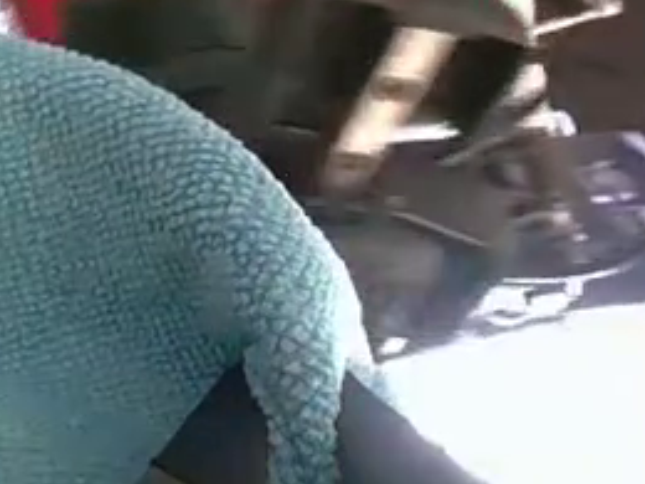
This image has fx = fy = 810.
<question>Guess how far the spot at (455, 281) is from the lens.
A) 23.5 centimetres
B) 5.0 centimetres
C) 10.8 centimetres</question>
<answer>A) 23.5 centimetres</answer>
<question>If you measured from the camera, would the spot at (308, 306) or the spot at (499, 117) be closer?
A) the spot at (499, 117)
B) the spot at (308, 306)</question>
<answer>B) the spot at (308, 306)</answer>
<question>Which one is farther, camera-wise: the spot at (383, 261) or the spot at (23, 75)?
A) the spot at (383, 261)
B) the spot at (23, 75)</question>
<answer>A) the spot at (383, 261)</answer>
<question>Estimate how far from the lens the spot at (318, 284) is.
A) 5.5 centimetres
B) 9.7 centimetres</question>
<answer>B) 9.7 centimetres</answer>
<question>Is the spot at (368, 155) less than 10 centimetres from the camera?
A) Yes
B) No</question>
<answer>B) No</answer>
